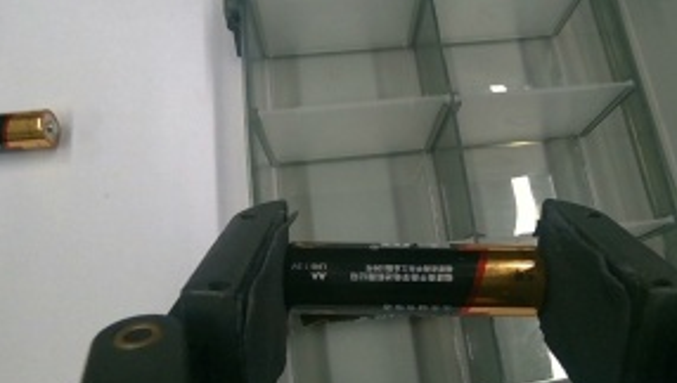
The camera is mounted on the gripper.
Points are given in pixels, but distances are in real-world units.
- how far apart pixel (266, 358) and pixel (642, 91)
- 156 millimetres
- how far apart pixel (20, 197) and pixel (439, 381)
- 170 millimetres
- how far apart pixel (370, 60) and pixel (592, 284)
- 164 millimetres
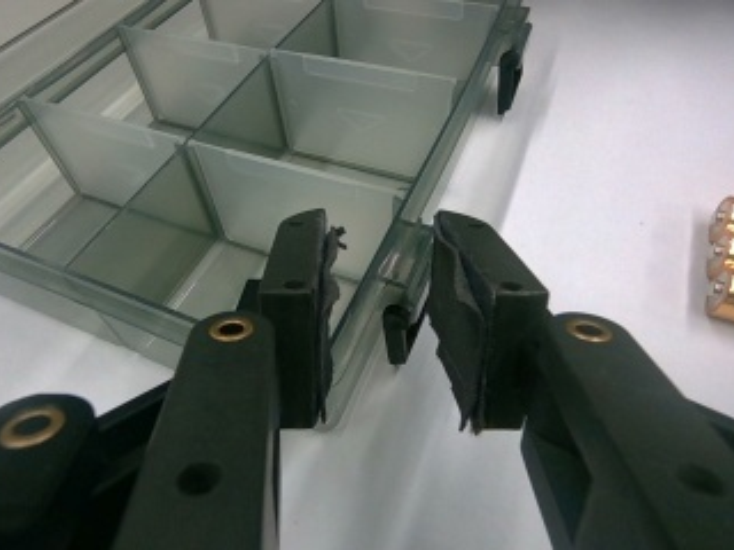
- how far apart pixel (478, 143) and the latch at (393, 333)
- 110 millimetres
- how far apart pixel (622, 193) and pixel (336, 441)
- 130 millimetres
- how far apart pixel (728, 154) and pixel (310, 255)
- 180 millimetres
